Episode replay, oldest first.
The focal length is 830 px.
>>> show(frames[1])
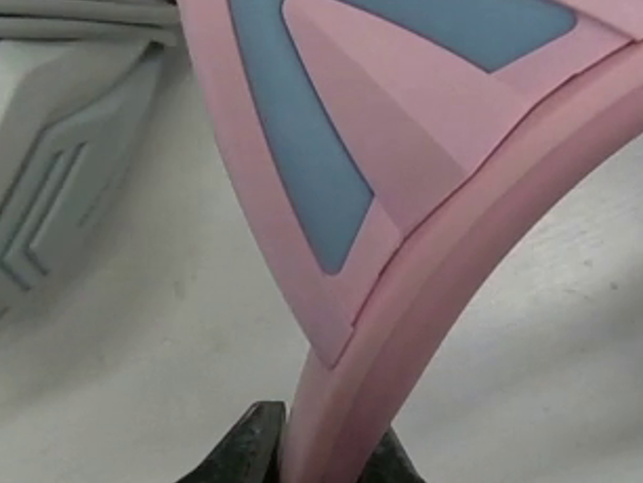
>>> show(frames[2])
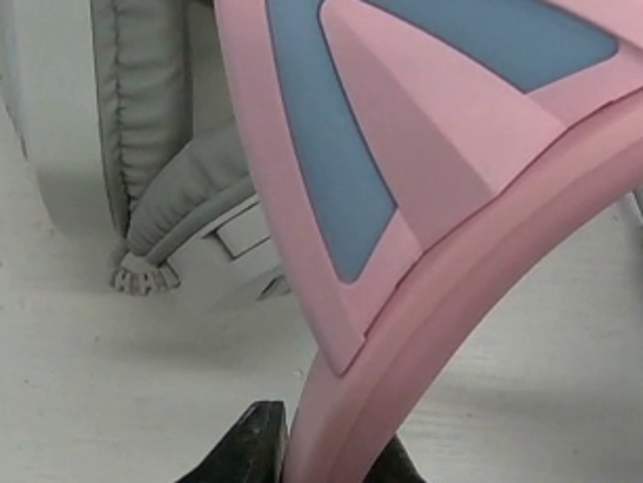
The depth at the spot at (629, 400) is 31.2 cm.
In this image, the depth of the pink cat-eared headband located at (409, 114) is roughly 8.8 cm.
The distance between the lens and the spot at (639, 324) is 30.9 cm.
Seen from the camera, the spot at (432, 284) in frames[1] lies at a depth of 9.1 cm.
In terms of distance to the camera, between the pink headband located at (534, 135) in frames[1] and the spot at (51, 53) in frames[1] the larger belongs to the spot at (51, 53) in frames[1].
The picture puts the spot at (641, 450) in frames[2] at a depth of 31.3 cm.
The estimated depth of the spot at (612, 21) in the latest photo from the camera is 8.3 cm.
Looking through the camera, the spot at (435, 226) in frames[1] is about 9.1 cm away.
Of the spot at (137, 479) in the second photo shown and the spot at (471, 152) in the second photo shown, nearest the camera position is the spot at (471, 152) in the second photo shown.
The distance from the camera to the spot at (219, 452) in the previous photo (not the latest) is 11.6 cm.
